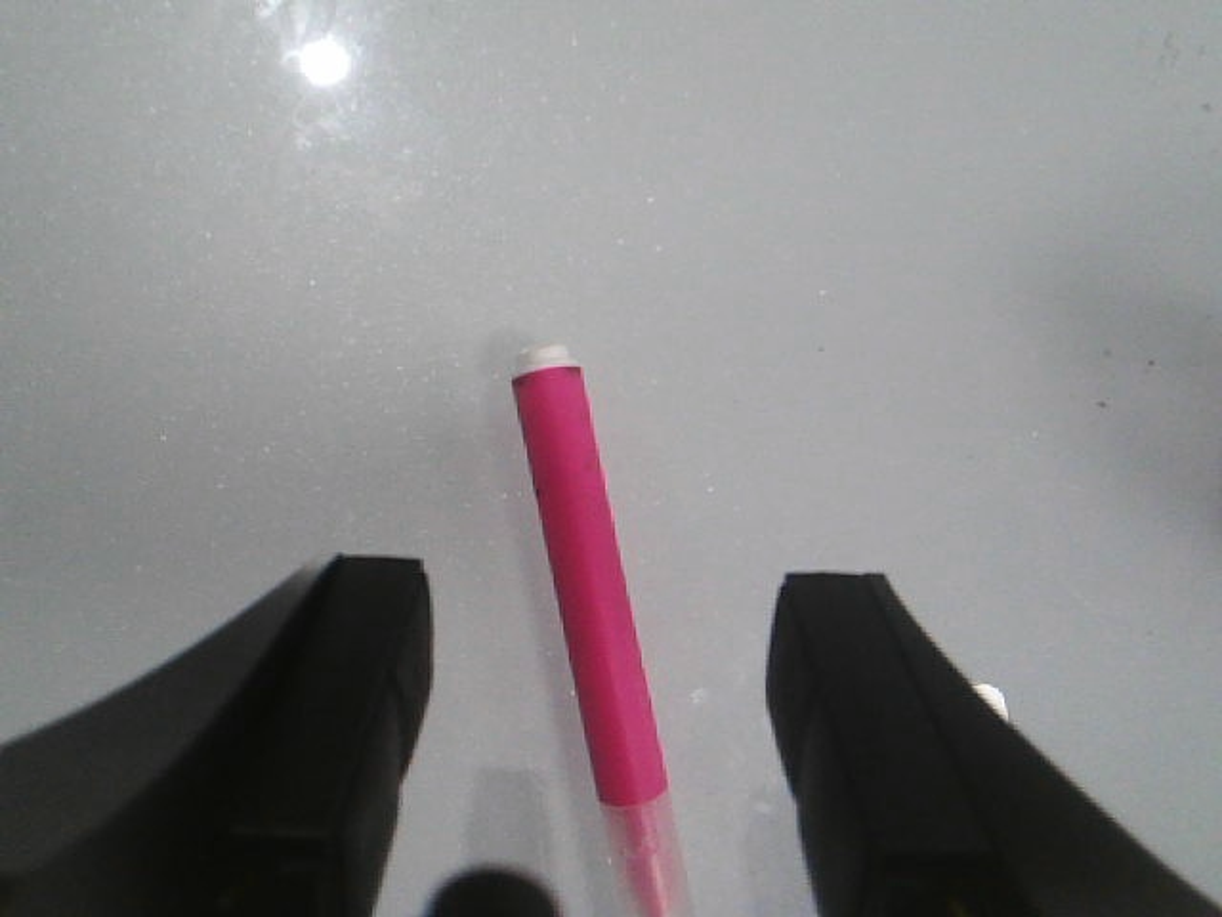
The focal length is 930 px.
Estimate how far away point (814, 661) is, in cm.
9.5
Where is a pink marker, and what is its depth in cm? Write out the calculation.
Pixel: (548, 390)
Opposite edges: (567, 640), (633, 626)
Size in the image = √((633 - 567)² + (640 - 626)²) = 67 px
Actual size ≈ 1.4 cm
Depth = focal length · actual size / size in the image = 930 · 1.4 / 67 = 19.4 cm
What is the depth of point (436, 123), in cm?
21.7
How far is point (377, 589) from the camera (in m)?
0.105
